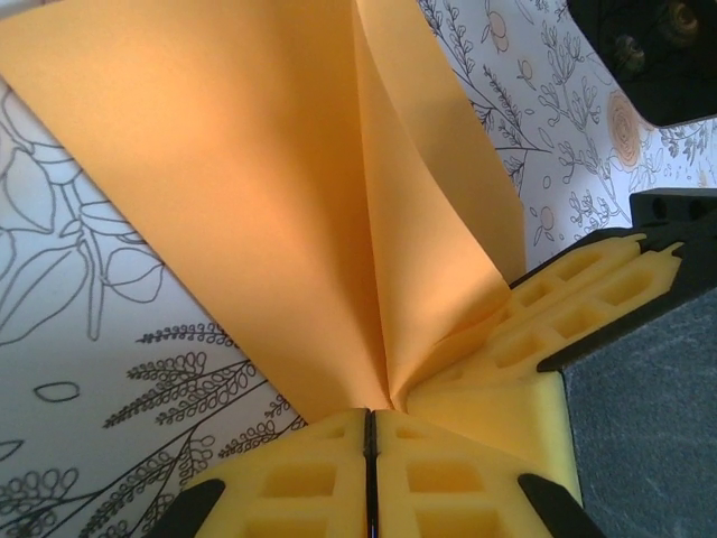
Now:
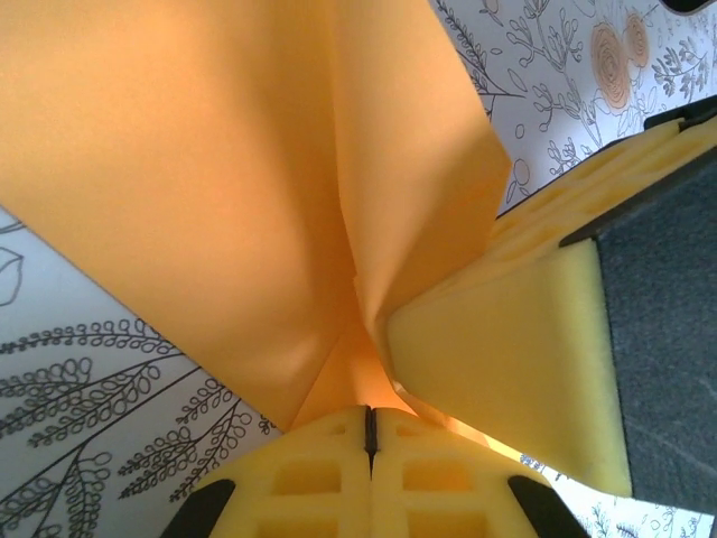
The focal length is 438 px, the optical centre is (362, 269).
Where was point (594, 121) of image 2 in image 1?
[609, 176]
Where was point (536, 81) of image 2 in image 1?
[561, 139]
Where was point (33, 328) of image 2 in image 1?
[166, 323]
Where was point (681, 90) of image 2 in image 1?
[684, 152]
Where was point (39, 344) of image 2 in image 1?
[170, 337]
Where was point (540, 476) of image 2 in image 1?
moved
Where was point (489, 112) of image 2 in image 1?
[522, 164]
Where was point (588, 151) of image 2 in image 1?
[603, 203]
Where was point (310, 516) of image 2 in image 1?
on the gripper
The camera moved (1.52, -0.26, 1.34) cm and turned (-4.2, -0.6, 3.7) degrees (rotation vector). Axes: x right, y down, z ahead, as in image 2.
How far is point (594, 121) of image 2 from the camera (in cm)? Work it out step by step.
In image 1: (609, 176)
Lens distortion: small
Without the rotation = (609, 176) rotated by (4.2, 0.6, -3.7) degrees = (612, 125)
Disparity in x = 612 − 594 = 18 px
Pixels from centre = 612 − 362 = 250 px
Depth = (focal length × move right − pixels from centre × move ahead) ÷ disparity = (438 × 1.52 − 250 × 1.34) ÷ 18 = (665.76 − 335) ÷ 18 = 330.76 ÷ 18 = 18.4 cm
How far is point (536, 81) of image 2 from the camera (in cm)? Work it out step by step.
In image 1: (561, 139)
Lens distortion: small
Without the rotation = (561, 139) rotated by (4.2, 0.6, -3.7) degrees = (562, 89)
Disparity in x = 562 − 536 = 26 px
Pixels from centre = 562 − 362 = 200 px
Depth = (focal length × move right − pixels from centre × move ahead) ÷ disparity = (438 × 1.52 − 200 × 1.34) ÷ 26 = (665.76 − 268) ÷ 26 = 397.76 ÷ 26 = 15.3 cm
